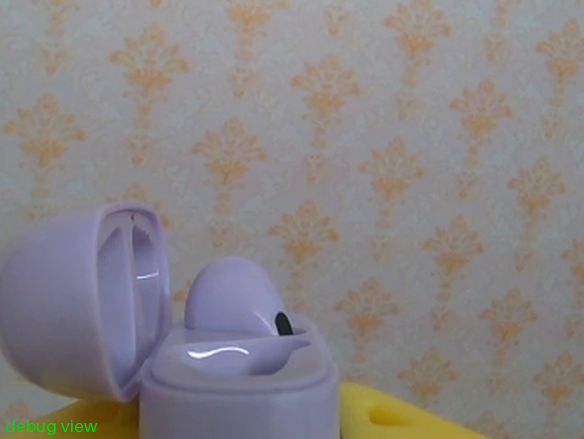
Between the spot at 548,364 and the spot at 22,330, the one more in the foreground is the spot at 22,330.
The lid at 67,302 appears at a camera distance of 5.9cm.
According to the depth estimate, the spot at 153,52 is 48.9cm from the camera.
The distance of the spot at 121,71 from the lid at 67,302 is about 45.7cm.
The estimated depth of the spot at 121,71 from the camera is 48.6cm.
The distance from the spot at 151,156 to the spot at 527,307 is 37.9cm.
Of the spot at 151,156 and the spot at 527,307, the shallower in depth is the spot at 151,156.
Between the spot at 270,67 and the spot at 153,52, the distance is 9.3cm.
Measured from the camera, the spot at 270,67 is 51.8cm away.
